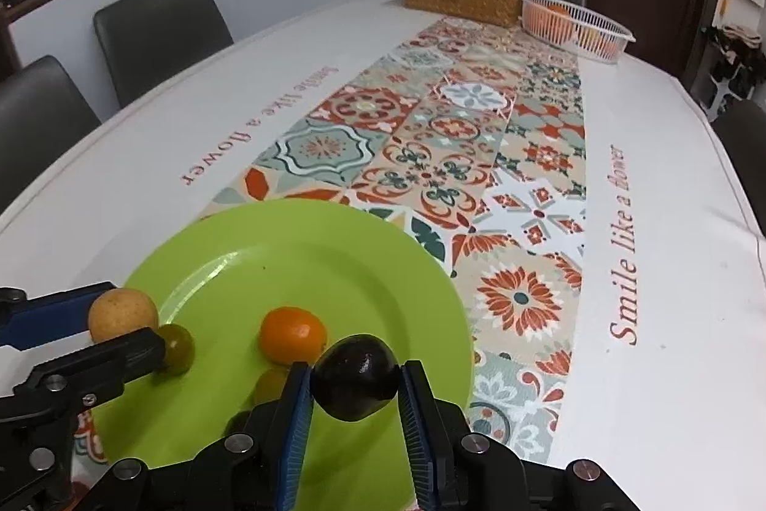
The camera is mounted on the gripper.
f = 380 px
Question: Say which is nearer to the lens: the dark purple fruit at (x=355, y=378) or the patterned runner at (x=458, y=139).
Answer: The dark purple fruit, I think.

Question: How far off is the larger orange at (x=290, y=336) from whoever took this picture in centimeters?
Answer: Roughly 18.6 centimetres from the viewpoint.

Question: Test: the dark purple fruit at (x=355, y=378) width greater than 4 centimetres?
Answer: No.

